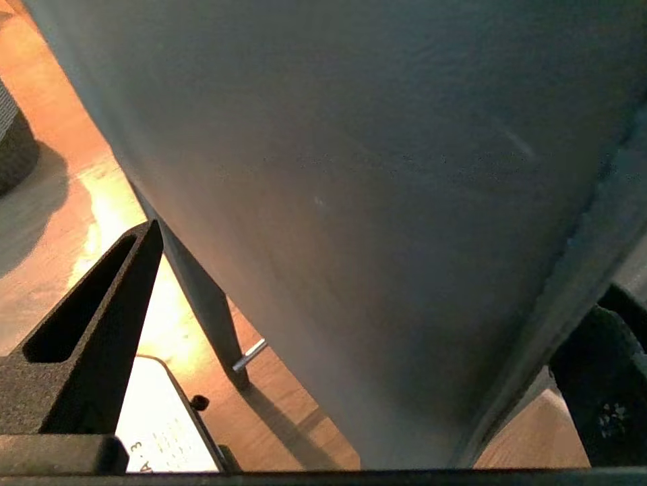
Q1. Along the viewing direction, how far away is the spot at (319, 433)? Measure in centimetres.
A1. 72.1 centimetres

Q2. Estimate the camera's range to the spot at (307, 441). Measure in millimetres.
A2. 713 millimetres

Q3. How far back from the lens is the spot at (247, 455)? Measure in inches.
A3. 27.8 inches

